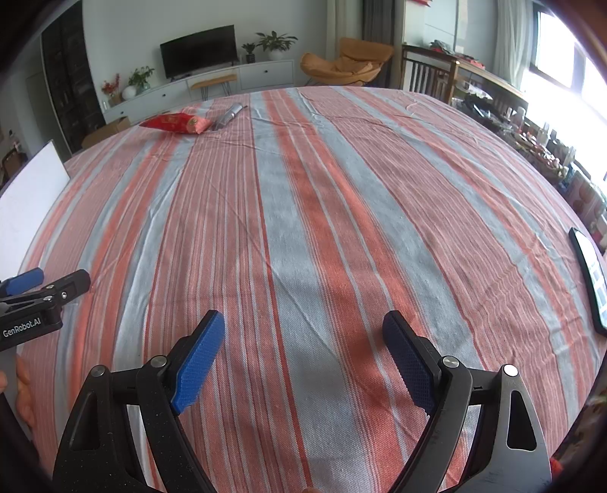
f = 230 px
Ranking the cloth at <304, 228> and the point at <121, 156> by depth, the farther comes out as the point at <121, 156>.
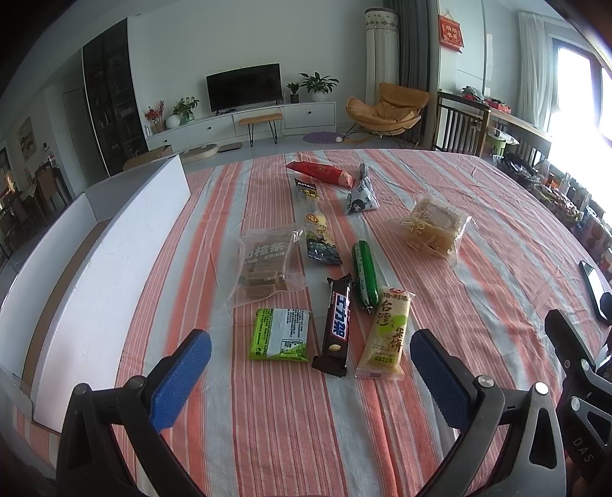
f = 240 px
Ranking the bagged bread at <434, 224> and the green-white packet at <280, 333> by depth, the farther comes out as the bagged bread.
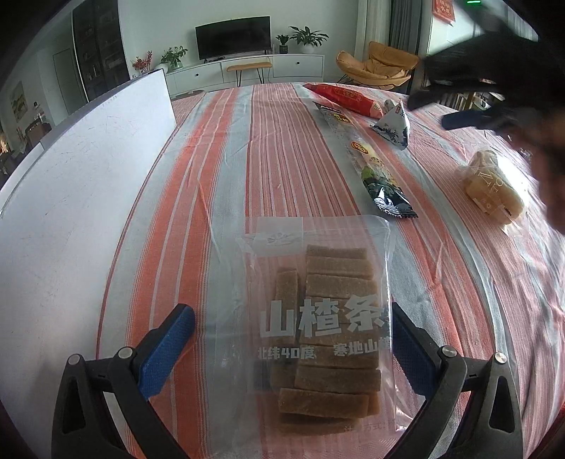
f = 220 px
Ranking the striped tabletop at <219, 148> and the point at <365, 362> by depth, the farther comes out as the striped tabletop at <219, 148>.
